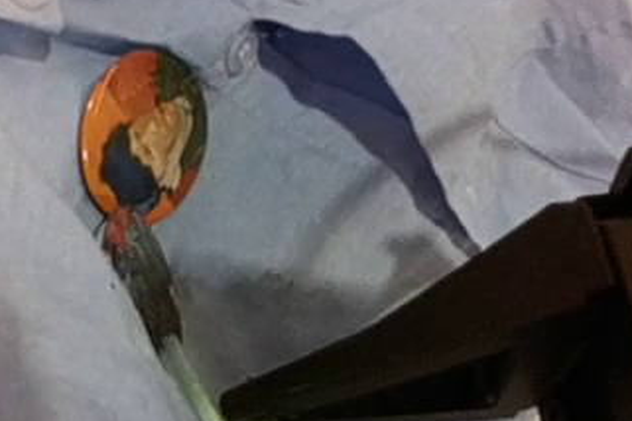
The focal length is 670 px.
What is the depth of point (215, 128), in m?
0.176
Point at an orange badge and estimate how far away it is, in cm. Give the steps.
Pixel: (144, 126)
Endpoints: (143, 50), (143, 217)
Span in the image = 217 - 50 = 167 px
Actual span ~ 4.2 cm
Depth = focal length * actual span / span in the image = 670 * 4.2 / 167 = 16.9 cm
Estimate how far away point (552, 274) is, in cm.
11.2
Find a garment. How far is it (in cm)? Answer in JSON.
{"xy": [410, 8], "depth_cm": 17.6}
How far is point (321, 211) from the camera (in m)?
0.188
